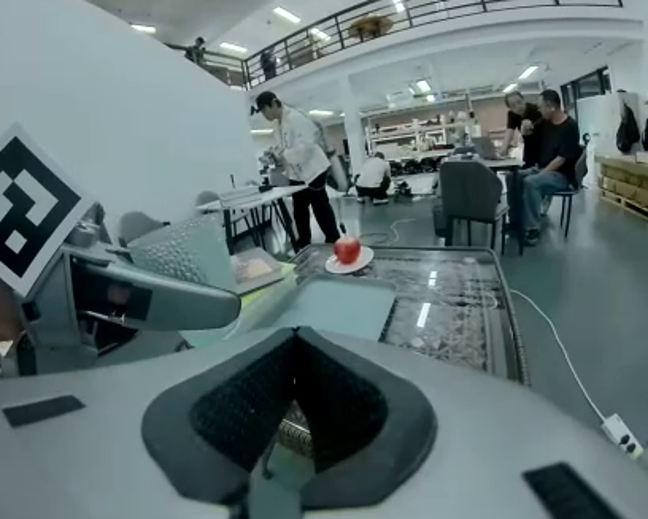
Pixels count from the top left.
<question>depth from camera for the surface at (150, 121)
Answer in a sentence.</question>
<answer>From where the picture was taken, the surface at (150, 121) is about 171.6 cm away.</answer>
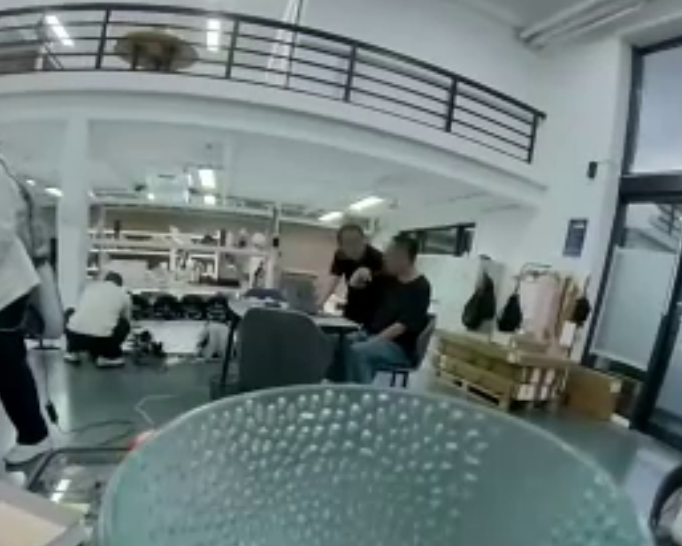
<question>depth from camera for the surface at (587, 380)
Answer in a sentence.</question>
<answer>From where the picture was taken, the surface at (587, 380) is about 369.0 cm away.</answer>
